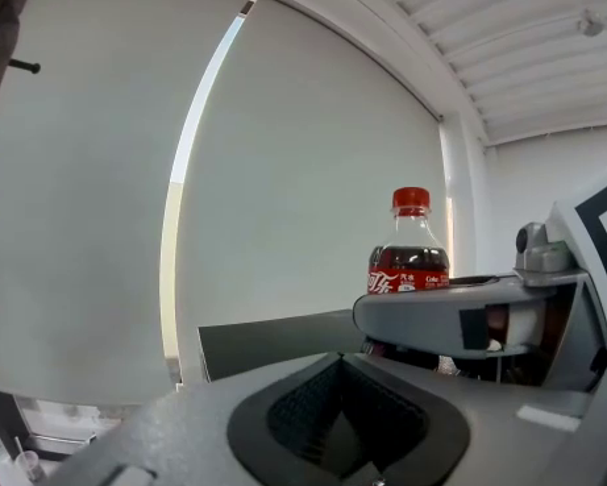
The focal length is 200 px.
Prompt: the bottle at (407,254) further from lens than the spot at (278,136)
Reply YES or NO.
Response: NO

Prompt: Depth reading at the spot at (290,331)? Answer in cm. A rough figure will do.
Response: about 34 centimeters

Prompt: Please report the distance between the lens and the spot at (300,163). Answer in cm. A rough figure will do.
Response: about 74 centimeters

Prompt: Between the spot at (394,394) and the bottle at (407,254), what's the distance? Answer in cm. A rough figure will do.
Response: about 9 centimeters

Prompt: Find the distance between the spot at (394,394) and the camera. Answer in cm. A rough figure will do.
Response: about 6 centimeters

